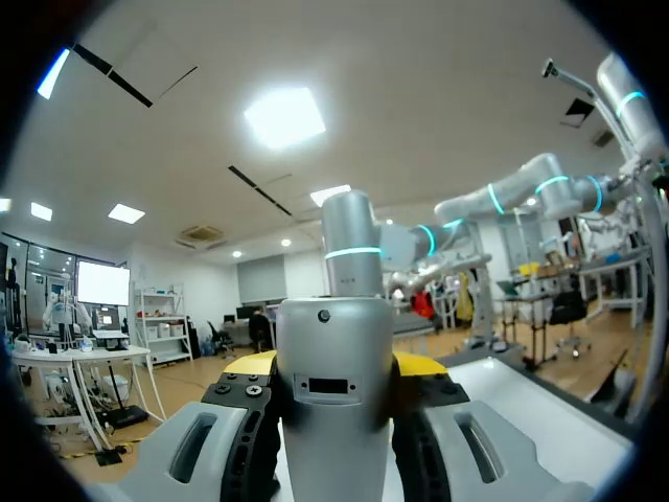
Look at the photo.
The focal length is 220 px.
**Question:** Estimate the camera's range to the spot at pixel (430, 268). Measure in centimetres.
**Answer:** 153.9cm

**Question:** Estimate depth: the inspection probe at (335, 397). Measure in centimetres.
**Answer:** 7.1cm

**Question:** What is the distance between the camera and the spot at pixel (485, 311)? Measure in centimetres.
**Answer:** 186.6cm

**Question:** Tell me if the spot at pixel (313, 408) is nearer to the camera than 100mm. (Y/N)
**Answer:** Y

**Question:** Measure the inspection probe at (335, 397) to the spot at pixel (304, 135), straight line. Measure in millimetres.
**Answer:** 2214mm

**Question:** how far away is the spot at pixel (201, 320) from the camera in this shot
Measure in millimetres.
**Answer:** 4393mm

